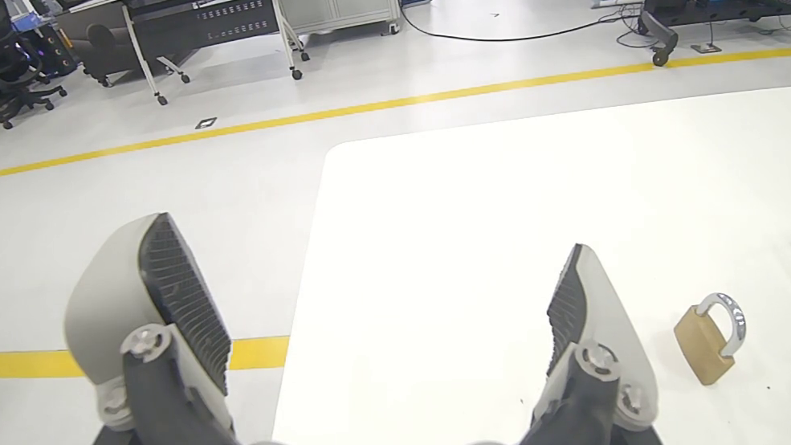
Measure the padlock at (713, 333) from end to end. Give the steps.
Physical span ≈ 4.2 cm
Opposite edges: (695, 305), (733, 365)
Apparent span = √((733 - 695)² + (365 - 305)²) = 71 px
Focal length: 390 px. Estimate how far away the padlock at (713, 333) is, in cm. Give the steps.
Distance = focal length · physical span / apparent span = 390 · 4.2 / 71 = 23.1 cm
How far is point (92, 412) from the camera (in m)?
1.091
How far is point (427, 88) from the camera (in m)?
2.253
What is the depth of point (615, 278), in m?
0.323
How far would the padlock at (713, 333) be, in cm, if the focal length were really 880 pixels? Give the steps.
Distance = focal length · physical span / apparent span = 880 · 4.2 / 71 = 52.1 cm
